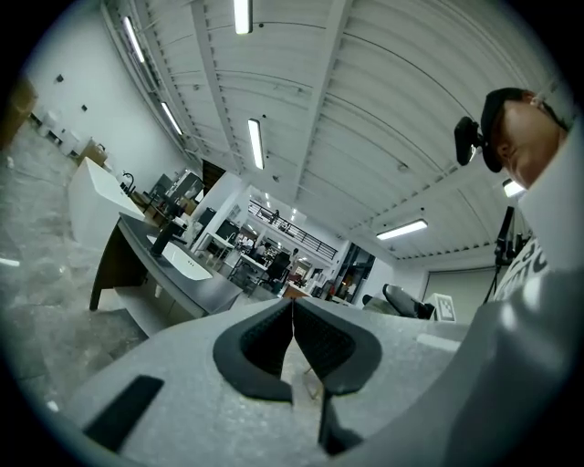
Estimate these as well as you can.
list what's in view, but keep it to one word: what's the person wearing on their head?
Cap
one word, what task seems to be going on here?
Teleoperation
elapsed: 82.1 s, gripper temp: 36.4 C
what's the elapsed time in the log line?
The elapsed time is 82.1 s.
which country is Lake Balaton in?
Hungary
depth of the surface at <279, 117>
roughly 1.84 meters
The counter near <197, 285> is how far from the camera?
roughly 0.55 meters
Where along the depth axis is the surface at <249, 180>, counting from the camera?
roughly 3.95 meters
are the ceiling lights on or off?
The ceiling lights are on.
